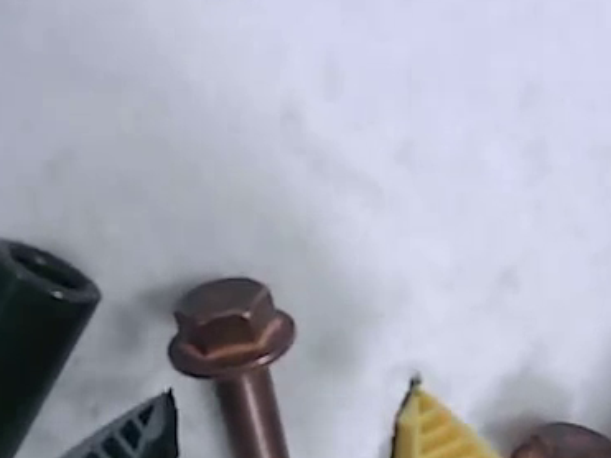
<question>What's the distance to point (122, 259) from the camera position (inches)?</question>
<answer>It's roughly 5.2 in from the lens.</answer>
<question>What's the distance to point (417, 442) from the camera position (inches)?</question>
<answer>It's roughly 4.4 in from the lens.</answer>
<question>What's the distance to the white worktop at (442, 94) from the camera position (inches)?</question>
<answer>It's roughly 5.5 in from the lens.</answer>
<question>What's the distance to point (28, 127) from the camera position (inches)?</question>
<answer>It's roughly 4.9 in from the lens.</answer>
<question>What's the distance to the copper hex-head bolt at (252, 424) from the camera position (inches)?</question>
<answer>It's roughly 5.1 in from the lens.</answer>
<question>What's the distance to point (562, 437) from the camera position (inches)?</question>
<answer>It's roughly 5.7 in from the lens.</answer>
